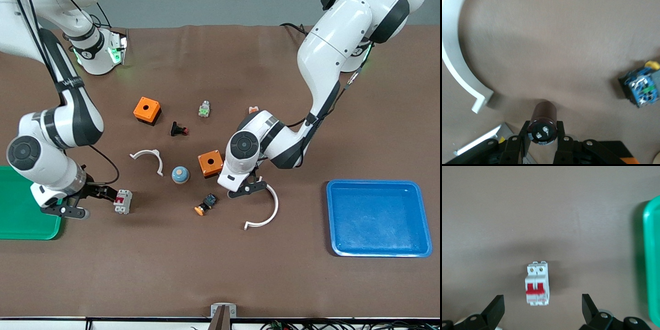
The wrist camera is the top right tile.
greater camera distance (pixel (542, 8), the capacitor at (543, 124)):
Pixel (542, 8).
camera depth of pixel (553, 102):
6.8 inches.
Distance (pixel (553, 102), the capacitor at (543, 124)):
2.0 inches.
